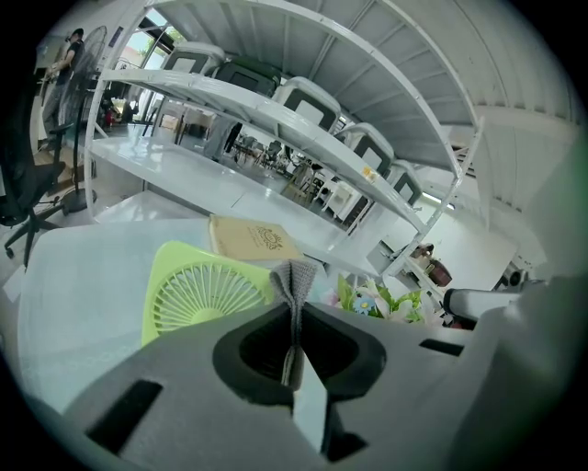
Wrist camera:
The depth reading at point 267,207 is 702 millimeters.
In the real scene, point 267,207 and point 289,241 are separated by 364 millimeters, point to point.
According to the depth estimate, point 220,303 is 113 millimeters from the camera.
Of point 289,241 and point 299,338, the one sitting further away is point 289,241.
